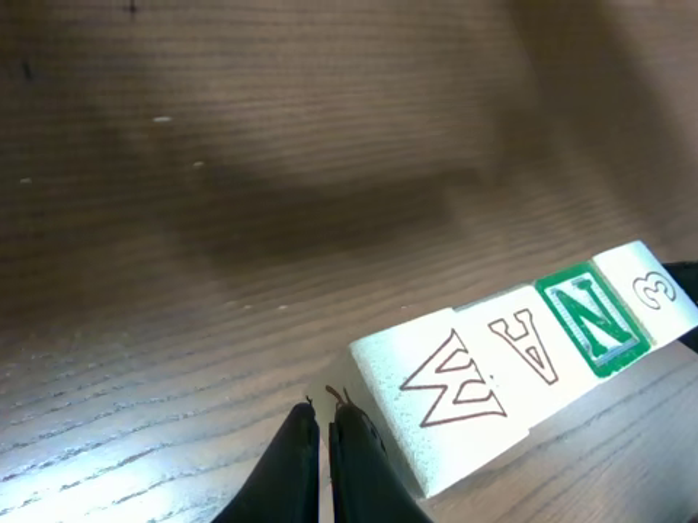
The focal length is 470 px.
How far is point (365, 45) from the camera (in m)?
0.196
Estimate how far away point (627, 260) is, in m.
0.138
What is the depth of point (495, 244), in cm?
23.7
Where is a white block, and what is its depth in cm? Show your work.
Location: (666, 313)
Edges: (621, 247), (680, 336)
Size in pixels = √((680 - 621)² + (336 - 247)²) = 107 px
Actual size ≈ 2.9 cm
Distance = focal length · actual size / size in pixels = 470 · 2.9 / 107 = 12.7 cm
